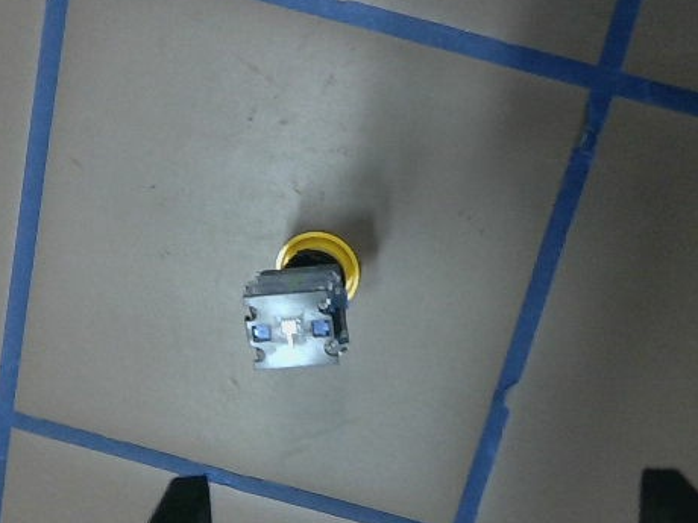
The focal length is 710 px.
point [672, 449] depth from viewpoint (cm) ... 34.4
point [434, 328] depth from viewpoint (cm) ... 33.6
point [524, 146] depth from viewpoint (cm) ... 30.8
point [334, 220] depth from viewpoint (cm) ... 32.6
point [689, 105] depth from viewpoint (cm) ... 29.9
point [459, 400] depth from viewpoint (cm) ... 34.6
